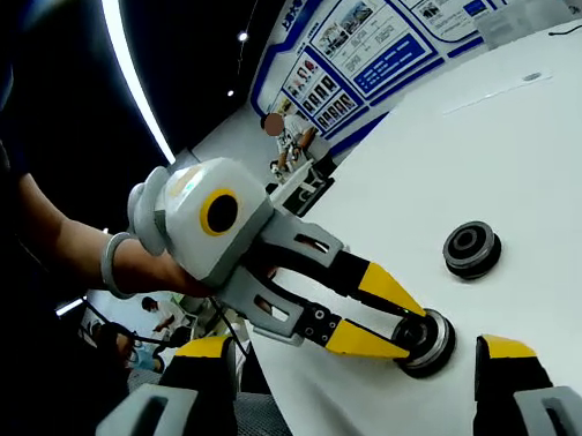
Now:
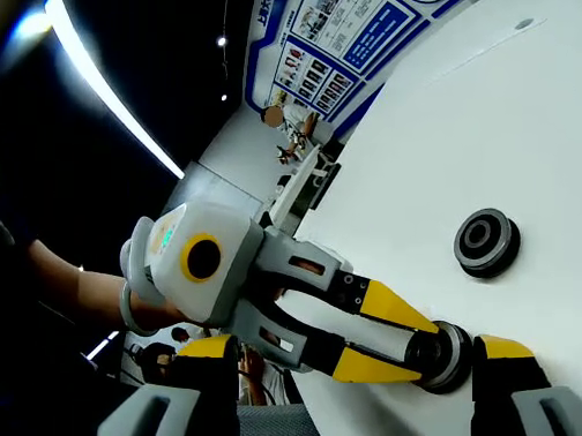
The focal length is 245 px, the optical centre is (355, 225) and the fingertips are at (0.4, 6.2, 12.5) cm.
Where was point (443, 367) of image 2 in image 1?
[425, 350]
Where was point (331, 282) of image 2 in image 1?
[334, 259]
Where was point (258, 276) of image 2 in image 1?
[260, 248]
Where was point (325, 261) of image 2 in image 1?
[329, 241]
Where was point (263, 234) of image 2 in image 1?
[273, 211]
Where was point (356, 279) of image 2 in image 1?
[357, 260]
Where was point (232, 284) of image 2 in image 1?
[237, 249]
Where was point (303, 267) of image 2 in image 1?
[307, 244]
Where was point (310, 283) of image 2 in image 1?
[313, 258]
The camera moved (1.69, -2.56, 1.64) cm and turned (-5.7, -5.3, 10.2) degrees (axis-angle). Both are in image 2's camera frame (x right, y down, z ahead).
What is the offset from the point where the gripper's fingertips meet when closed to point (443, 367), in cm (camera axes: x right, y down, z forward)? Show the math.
In image 1: (425, 350)
Lens distortion: too large to triangulate
Estimated depth: about 10.6 cm
Right of the camera: about 4.5 cm
Down from the camera: about 7.4 cm
From the fingertips = (right, down, depth) - fingertips = (4.5, 7.4, 10.6) - (0.4, 6.2, 12.5) = (4.1, 1.2, -1.9) cm
Between the fingers? maybe
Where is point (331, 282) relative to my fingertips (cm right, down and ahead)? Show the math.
In image 1: (334, 259)
Lens distortion: small
With the camera's turn undone = (334, 259) rotated by (5.7, 5.3, -10.2) degrees = (361, 236)
Parallax in y = 236 - 282 = -46 px
Pixels from centre = 236 - 225 = 11 px
Depth = (focal length * move down - pixels from centre * move ahead) / parallax = (245 * (-2.56) - 11 * 1.64) / (-46) = (-627.2 - 18.04) / (-46) = -645.24 / (-46) = 14.0 cm
Right of the camera = (x - centre x) * depth / focal length = (331 - 355) * 14.0 / 245 = -1.4 cm
Down from the camera = (y - centre y) * depth / focal length = (282 - 225) * 14.0 / 245 = 3.3 cm
From the fingertips = (right, down, depth) - fingertips = (-1.4, 3.3, 14.0) - (0.4, 6.2, 12.5) = (-1.8, -2.9, 1.5) cm
Between the fingers? no
